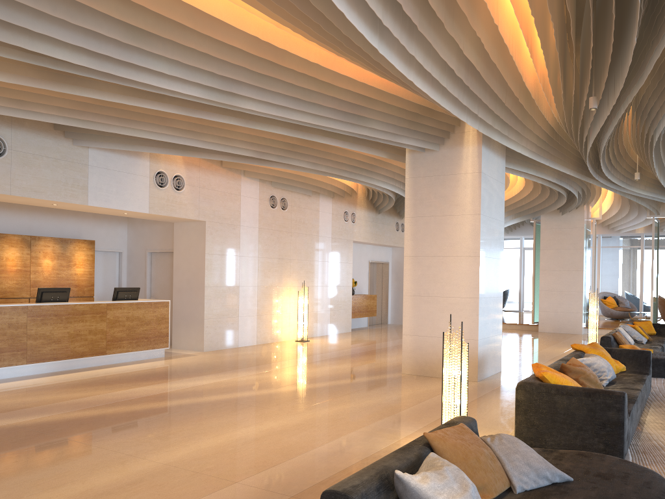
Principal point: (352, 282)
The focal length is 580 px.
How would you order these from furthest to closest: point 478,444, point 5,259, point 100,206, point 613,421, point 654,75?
point 5,259
point 100,206
point 654,75
point 613,421
point 478,444

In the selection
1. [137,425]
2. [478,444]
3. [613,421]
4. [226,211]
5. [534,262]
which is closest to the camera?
[478,444]

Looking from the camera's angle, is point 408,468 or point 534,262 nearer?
point 408,468

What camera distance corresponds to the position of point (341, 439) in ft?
17.6

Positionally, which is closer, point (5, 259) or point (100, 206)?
point (100, 206)

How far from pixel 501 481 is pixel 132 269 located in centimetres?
1128

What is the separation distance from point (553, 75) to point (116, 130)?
600 centimetres

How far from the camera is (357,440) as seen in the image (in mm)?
5345

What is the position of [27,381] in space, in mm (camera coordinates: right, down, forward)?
(-4525, 1369, 8023)

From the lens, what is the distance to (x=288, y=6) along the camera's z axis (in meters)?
4.89

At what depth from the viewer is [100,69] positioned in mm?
5660

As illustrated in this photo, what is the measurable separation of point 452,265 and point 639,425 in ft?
11.8

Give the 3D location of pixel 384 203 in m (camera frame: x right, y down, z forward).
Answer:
(0.91, -2.25, 16.29)

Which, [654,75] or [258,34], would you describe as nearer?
[258,34]

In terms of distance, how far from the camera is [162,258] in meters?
12.5

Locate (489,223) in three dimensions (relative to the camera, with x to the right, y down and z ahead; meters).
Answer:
(2.12, -0.92, 8.94)

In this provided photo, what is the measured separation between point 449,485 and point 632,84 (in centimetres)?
528

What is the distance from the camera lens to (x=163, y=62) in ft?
19.4

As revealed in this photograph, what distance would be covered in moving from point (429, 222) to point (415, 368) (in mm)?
2299

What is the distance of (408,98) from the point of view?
773cm

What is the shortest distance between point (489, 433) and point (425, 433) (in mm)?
2776

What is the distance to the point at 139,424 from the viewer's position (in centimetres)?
579

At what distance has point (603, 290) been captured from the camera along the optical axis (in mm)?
23658
